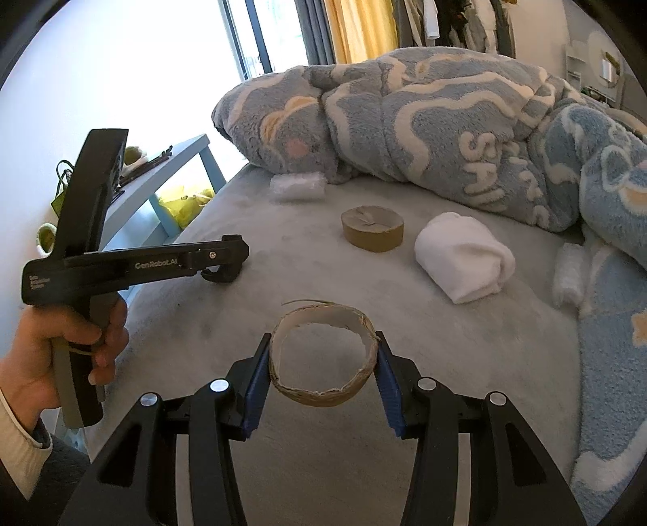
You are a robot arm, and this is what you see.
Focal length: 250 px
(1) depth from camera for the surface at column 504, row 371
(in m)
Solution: 0.115 meters, roughly.
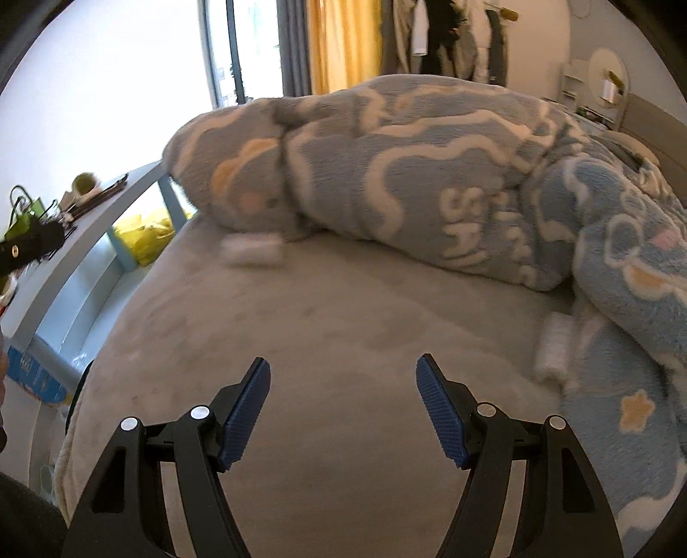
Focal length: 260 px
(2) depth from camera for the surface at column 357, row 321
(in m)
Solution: 0.214 meters, roughly.
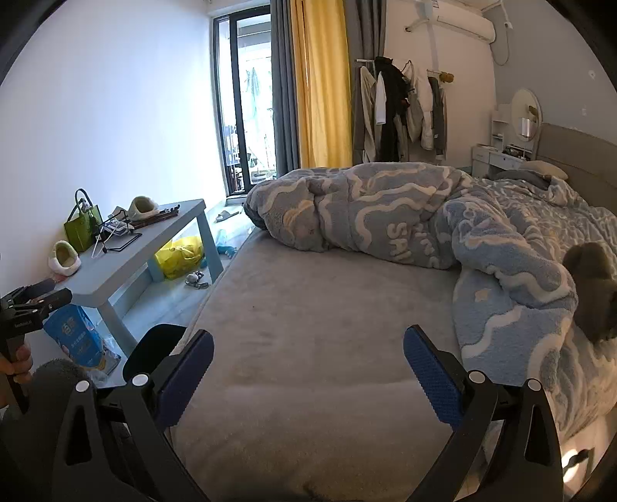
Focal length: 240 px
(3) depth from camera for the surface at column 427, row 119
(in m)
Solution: 1.549 meters, roughly.
